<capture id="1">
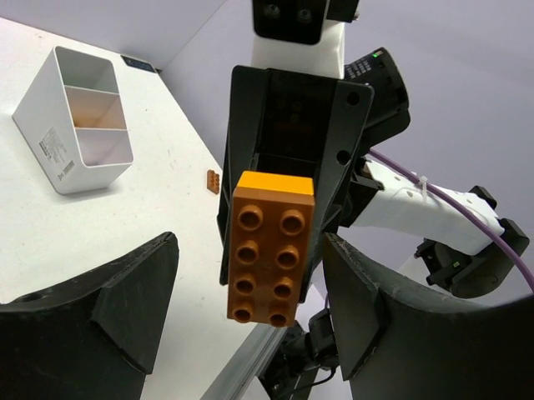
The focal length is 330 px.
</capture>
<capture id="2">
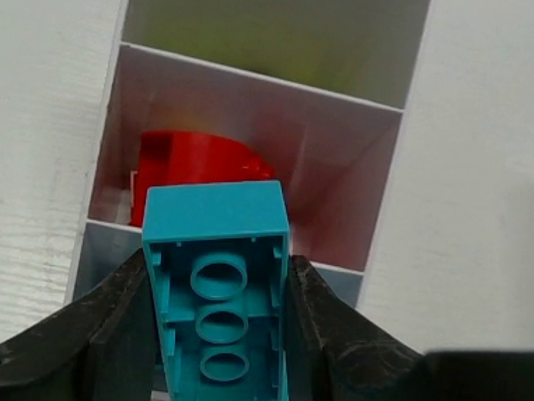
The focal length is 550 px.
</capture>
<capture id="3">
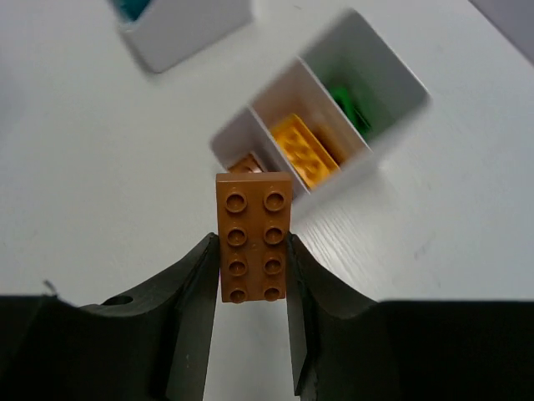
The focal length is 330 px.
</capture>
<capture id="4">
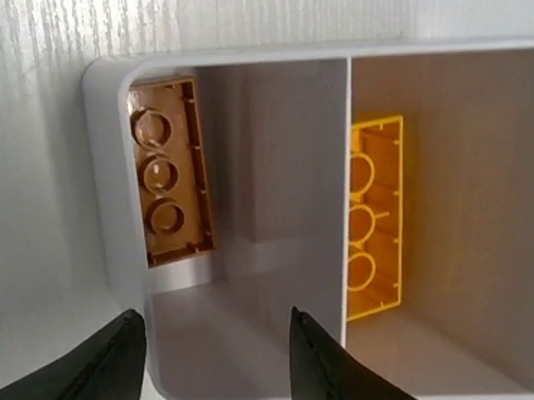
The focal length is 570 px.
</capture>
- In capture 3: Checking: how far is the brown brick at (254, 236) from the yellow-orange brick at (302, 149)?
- Roughly 16.5cm
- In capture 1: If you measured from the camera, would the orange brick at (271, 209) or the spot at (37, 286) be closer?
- The orange brick at (271, 209)
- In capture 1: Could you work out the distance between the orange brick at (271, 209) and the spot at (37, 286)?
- Roughly 37.0cm
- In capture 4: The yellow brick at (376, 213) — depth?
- Roughly 18.1cm
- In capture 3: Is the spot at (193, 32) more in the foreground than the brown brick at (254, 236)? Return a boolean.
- False
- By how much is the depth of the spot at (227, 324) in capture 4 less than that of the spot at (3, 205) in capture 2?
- 5.6cm
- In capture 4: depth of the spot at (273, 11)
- Roughly 21.6cm
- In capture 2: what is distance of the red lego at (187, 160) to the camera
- Roughly 17.5cm
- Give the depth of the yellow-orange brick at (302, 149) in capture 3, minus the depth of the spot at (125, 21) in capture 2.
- 12.6cm
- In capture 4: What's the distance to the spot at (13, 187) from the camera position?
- Roughly 19.1cm
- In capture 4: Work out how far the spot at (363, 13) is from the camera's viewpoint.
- Roughly 23.2cm
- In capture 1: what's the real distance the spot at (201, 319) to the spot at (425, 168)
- Roughly 58.8cm
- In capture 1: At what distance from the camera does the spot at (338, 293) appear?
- Roughly 11.6cm
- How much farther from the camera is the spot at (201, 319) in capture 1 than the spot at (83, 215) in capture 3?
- 17.8cm
